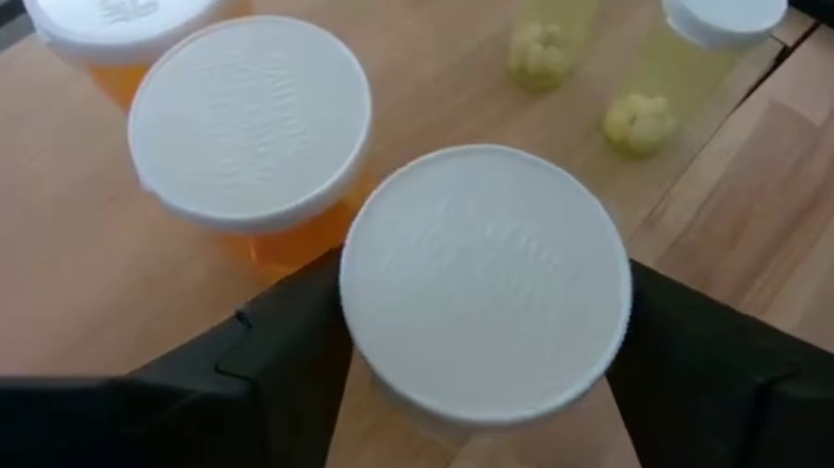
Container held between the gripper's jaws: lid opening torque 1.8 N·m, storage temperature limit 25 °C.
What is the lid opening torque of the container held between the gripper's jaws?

1.8 N·m

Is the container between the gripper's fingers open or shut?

It is shut with a lid.

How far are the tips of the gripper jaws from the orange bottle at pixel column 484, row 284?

about 0.028 m

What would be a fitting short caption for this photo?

Gripper over capped pill bottles

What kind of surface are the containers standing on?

They are standing on a light brown wooden surface.

